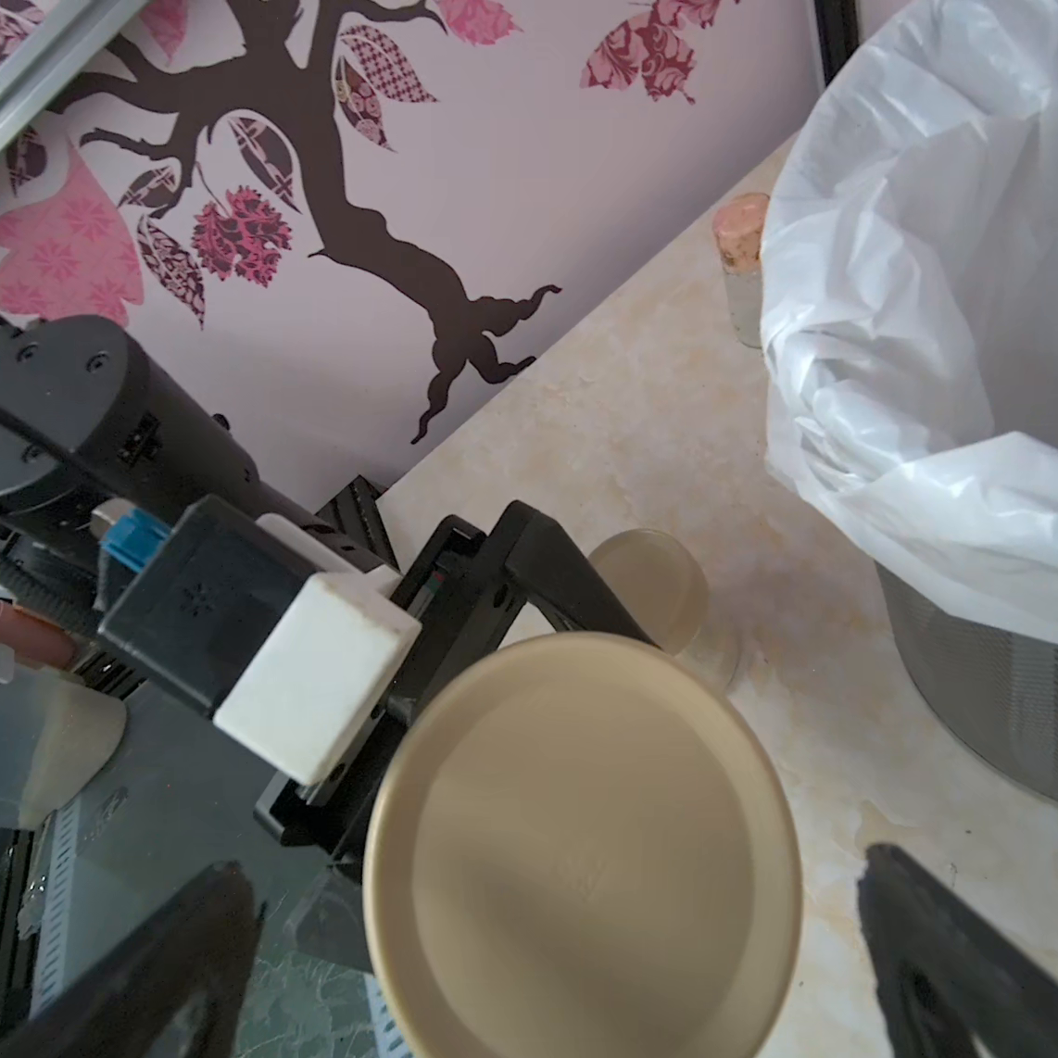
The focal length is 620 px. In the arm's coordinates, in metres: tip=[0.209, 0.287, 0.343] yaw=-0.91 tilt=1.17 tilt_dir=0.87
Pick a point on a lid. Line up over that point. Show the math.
Lid: at (585, 867)
Where the gripper would land: (618, 915)
Offset right in the image ≈ -0.005 m
Offset up in the image ≈ 0.006 m
Image right, in the arm's axes = (cos(yaw), sin(yaw)) = (cos(-0.91), sin(-0.91)) = (0.614, -0.790)
Image up, in the arm's axes = (-sin(yaw), cos(yaw)) = (0.790, 0.614)
Move = offset right * image right + offset up * image up = -0.005 * (0.614, -0.790) + 0.006 * (0.790, 0.614) = (0.002, 0.008) m
Goal = tip + move = (0.209, 0.287) + (0.002, 0.008) = (0.211, 0.295) m
Distance to move = sqrt(0.002^2 + 0.008^2) = 0.008 m
Lined up before the move (within 0.02 m)? 0.008 < 0.02, so yes
